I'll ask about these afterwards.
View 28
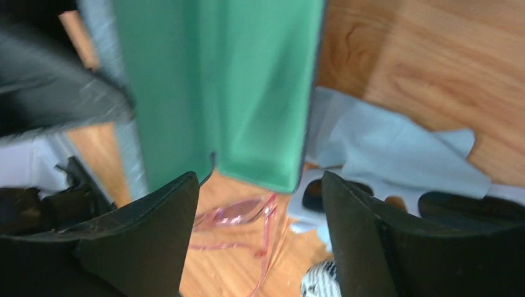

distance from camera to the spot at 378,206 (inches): 3.7
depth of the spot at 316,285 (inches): 7.6
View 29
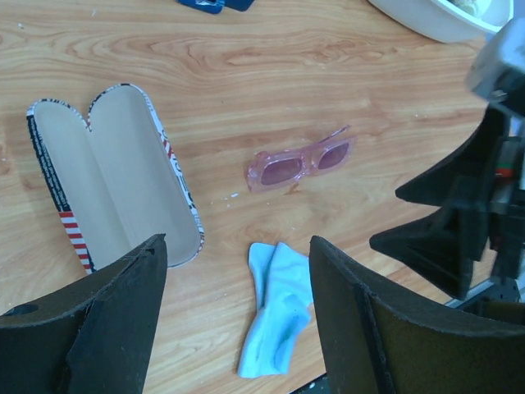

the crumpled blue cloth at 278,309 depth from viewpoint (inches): 14.5
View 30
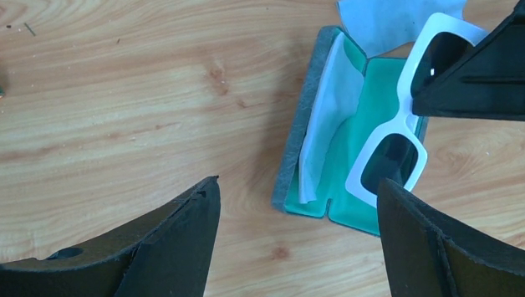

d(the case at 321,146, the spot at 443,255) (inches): 8.9
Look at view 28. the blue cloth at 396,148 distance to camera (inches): 6.7
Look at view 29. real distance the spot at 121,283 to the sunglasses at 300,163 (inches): 12.2
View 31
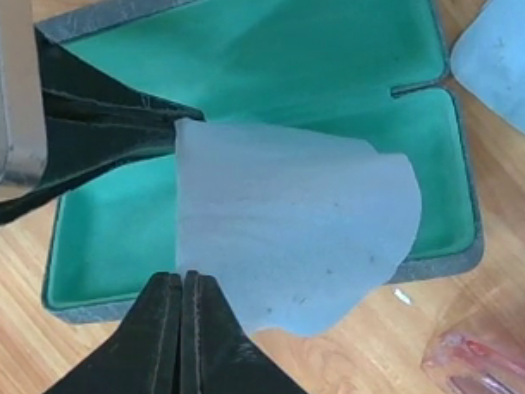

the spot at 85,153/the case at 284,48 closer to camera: spot at 85,153
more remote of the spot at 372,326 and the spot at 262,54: spot at 372,326
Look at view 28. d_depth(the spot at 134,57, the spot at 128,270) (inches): 1.8
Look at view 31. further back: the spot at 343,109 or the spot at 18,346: spot at 18,346
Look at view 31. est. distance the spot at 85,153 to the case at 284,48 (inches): 3.6
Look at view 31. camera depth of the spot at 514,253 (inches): 11.1
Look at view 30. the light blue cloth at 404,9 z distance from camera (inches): 13.4
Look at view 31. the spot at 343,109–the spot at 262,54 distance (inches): 1.4
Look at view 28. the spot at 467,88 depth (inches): 6.0
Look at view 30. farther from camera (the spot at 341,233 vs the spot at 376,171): spot at 341,233
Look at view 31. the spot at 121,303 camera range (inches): 10.6
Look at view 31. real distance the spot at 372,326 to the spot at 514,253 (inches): 2.4
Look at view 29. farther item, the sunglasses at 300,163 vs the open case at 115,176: sunglasses
